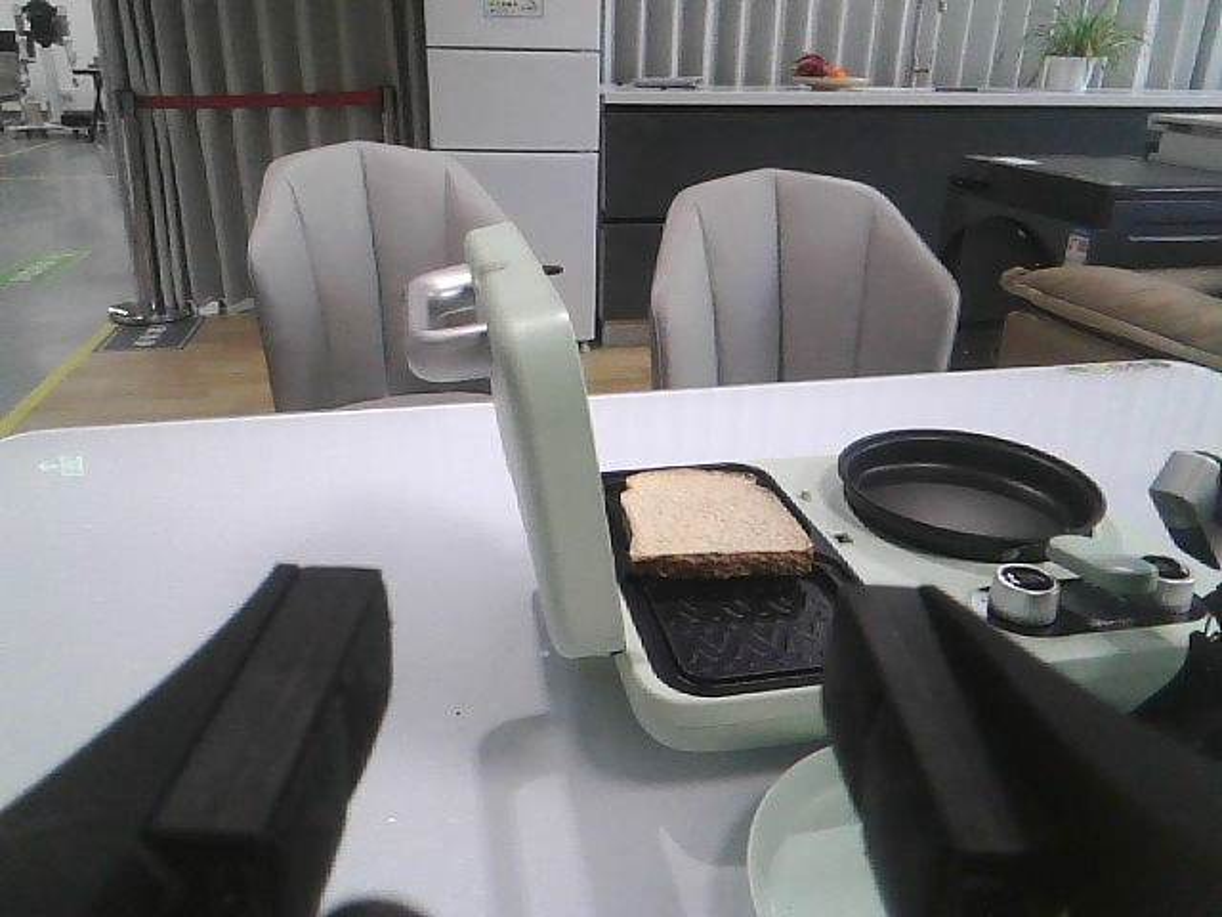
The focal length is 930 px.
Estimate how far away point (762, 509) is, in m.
0.581
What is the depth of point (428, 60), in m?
3.063
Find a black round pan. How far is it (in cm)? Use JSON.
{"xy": [944, 491], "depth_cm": 65.4}
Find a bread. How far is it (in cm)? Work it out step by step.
Pixel: (697, 520)
Opposite edges: (627, 523), (799, 523)
Apparent span = 799 - 627 = 172 px
Real span ≈ 10.3 cm
Distance from the camera = focal length × real span / apparent span = 930 × 10.3 / 172 = 55.7 cm
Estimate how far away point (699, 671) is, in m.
0.450
